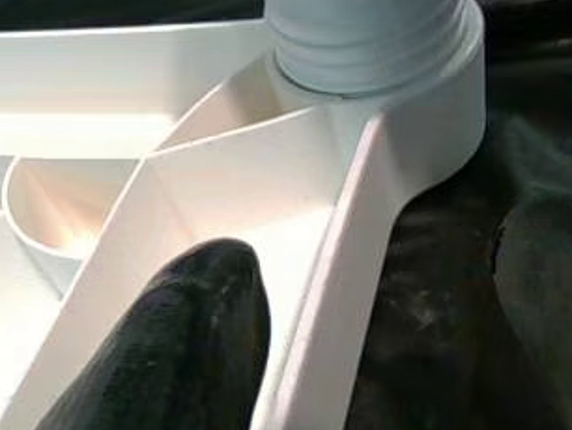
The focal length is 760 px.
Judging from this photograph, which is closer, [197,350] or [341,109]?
[197,350]

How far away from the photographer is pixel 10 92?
0.723 ft

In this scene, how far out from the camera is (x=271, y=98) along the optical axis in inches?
6.67

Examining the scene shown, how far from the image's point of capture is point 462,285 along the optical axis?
0.154 metres

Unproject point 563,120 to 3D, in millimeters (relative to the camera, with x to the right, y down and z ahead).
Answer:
(65, -22, 173)

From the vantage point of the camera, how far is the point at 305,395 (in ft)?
0.374

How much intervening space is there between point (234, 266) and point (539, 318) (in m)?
0.039

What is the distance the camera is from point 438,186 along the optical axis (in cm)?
17.3

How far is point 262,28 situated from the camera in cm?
17.5

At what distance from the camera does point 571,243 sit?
3.21 inches

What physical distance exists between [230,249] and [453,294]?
0.066 metres

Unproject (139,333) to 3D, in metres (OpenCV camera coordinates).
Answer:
(-0.014, 0.011, 0.073)

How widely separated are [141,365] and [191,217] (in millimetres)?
95

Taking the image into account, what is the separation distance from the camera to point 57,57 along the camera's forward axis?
8.18 inches

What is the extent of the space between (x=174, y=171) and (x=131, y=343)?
0.085 meters

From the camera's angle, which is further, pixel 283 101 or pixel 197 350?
pixel 283 101

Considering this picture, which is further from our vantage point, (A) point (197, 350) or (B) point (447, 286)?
(B) point (447, 286)

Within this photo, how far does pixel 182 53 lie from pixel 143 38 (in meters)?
0.011

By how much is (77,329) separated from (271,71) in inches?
2.69

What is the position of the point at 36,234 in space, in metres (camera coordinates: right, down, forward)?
(-0.054, 0.004, 0.168)

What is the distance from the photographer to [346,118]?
0.153 m
